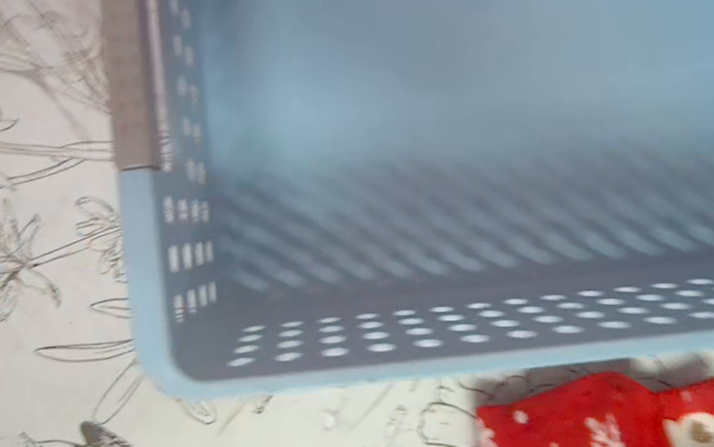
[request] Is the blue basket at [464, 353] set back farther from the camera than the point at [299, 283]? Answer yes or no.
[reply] No.
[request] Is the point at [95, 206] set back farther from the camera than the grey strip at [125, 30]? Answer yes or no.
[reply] Yes.
